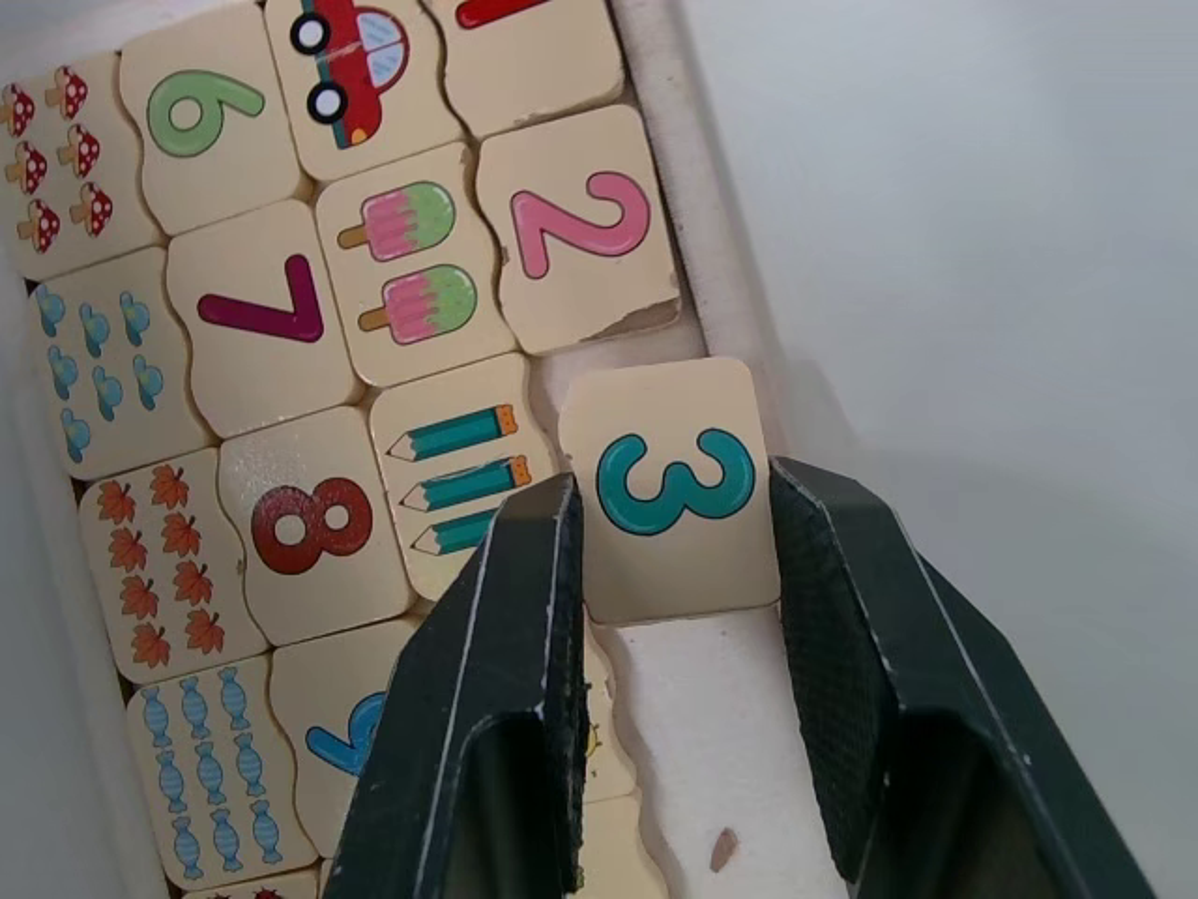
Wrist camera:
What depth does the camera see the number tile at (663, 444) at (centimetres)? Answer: 10.1 centimetres
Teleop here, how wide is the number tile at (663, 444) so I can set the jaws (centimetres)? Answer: 2.4 centimetres
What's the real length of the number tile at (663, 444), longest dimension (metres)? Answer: 0.035 metres
